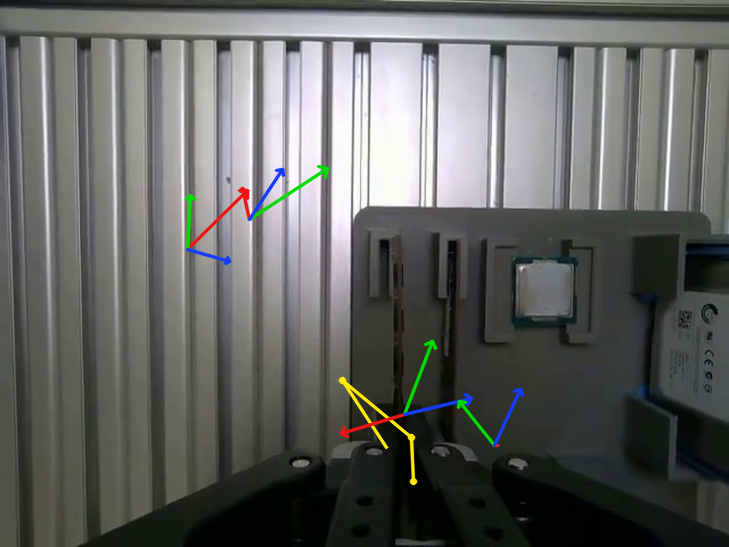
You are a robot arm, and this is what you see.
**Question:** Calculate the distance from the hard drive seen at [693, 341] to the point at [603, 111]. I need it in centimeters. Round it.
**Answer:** 14

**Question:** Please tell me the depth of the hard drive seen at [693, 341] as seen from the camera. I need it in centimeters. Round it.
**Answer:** 22

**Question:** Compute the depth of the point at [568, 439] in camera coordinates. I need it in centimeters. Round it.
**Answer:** 26

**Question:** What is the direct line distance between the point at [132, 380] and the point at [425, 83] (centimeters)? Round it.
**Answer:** 24

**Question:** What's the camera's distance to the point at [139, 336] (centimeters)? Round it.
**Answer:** 26

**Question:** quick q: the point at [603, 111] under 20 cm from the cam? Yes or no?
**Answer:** No.

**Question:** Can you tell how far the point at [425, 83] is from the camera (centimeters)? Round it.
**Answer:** 26

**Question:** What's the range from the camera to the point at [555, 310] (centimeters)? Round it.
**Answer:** 24

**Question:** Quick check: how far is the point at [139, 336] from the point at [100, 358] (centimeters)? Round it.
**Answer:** 3

